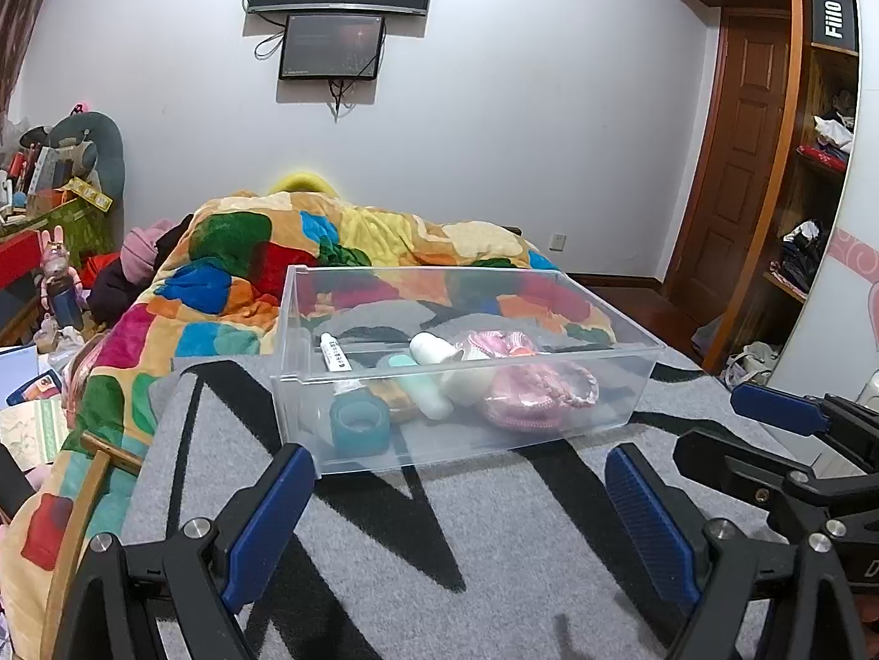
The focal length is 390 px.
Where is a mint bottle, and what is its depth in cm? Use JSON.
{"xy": [426, 392], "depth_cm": 19.8}
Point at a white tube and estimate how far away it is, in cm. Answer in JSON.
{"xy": [336, 355], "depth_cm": 29.7}
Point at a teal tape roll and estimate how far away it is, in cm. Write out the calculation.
Pixel: (360, 423)
Endpoints: (330, 426), (390, 419)
Size in the image = √((390 - 330)² + (426 - 419)²) = 60 px
Real size ≈ 3.2 cm
Depth = focal length × real size / size in the image = 390 × 3.2 / 60 = 20.8 cm
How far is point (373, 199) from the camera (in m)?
1.631
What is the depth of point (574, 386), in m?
0.239
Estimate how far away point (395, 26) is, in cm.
120.6
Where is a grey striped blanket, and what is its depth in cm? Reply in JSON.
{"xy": [461, 597], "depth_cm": 15.5}
